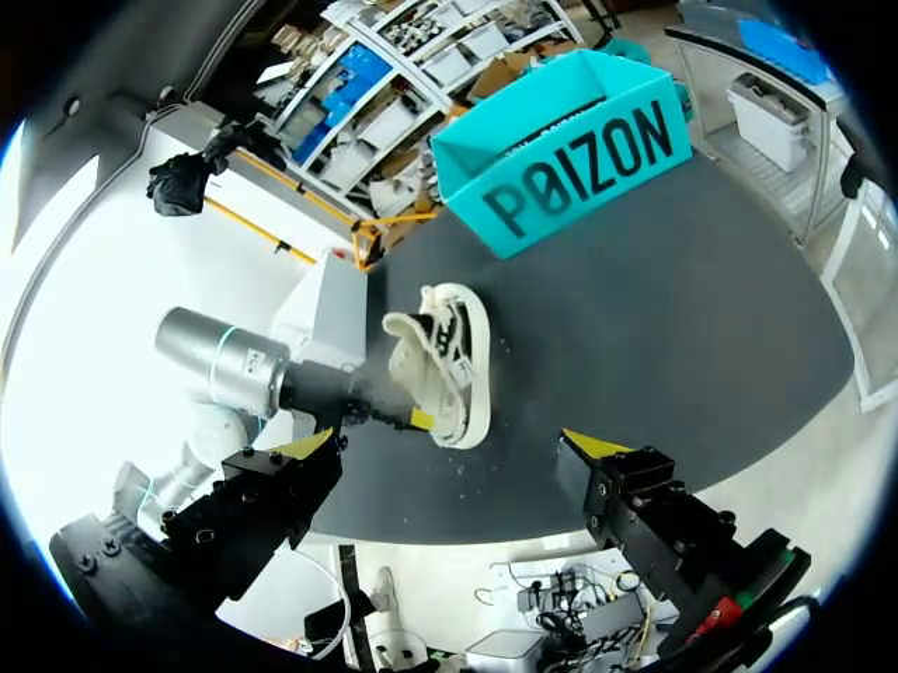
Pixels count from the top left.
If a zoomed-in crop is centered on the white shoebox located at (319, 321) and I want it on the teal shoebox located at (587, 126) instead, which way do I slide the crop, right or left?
Right

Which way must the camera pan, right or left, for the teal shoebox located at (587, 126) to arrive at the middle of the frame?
Right

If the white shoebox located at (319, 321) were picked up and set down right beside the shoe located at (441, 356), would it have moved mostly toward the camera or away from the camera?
Toward the camera

